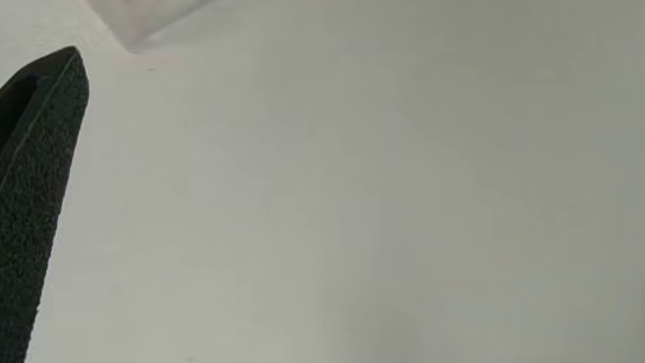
Tell me how far into the scene the surface at column 205, row 241 sits, measured from the camera.

It's roughly 29.4 cm from the lens.

How much distance separates the camera from the surface at column 533, row 259?

Approximately 31.1 cm.

depth from camera for the surface at column 101, row 311

The depth is 27.9 cm.

What distance separates the surface at column 553, row 296 from the surface at column 205, row 241?

Roughly 13.8 cm in a straight line.

Work out how far the surface at column 186, row 244 is from the camera's viewpoint.

The camera is 29.3 cm from the surface at column 186, row 244.

